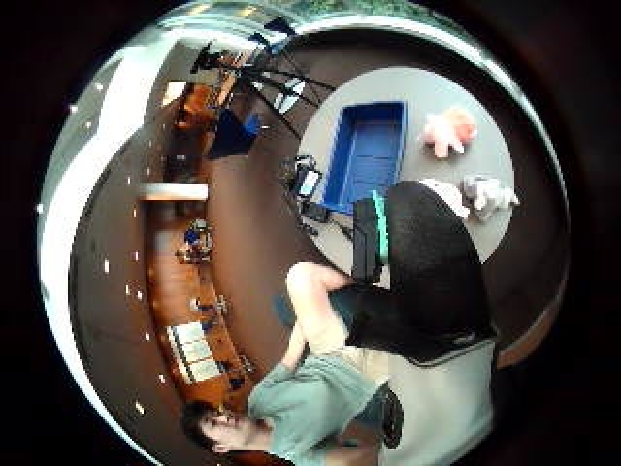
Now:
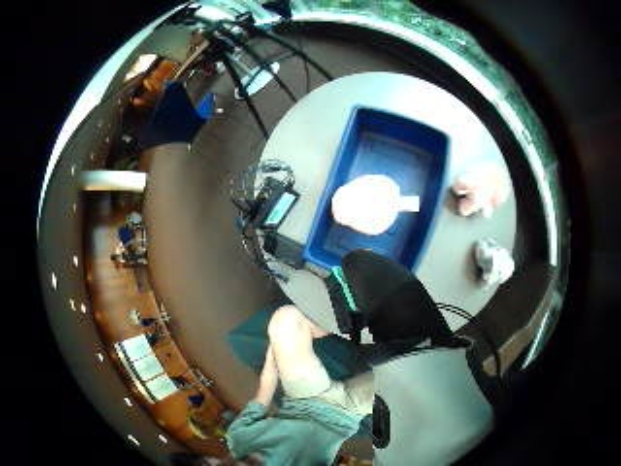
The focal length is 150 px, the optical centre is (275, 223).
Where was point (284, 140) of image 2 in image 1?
[311, 140]
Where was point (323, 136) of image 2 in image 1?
[334, 130]
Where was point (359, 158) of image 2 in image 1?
[355, 141]
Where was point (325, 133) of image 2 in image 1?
[335, 127]
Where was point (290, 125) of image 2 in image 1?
[313, 127]
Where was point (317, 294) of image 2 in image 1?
[338, 245]
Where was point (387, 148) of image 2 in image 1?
[376, 126]
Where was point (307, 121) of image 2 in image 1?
[323, 122]
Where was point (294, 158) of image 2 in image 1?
[317, 149]
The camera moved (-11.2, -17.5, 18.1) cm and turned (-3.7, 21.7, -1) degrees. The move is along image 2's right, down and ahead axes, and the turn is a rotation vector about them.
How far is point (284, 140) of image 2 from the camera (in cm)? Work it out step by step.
Match in image 1: (311, 140)
Lens distortion: too large to triangulate
Estimated depth ≈ 50.5 cm
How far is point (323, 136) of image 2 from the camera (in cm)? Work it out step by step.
Match in image 1: (334, 130)
Lens distortion: too large to triangulate
Estimated depth ≈ 43.4 cm
